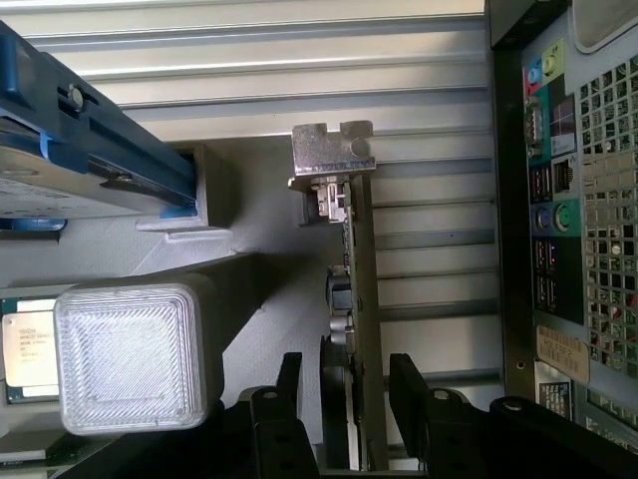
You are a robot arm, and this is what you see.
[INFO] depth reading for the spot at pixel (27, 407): 0.201 m
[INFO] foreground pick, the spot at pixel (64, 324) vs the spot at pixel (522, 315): the spot at pixel (64, 324)
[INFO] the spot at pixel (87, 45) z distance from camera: 0.218 m
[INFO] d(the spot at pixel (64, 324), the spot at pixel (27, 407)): 0.177 m
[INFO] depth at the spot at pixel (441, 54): 0.217 m
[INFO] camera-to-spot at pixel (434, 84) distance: 0.217 m
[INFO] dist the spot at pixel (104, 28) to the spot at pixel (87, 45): 0.013 m
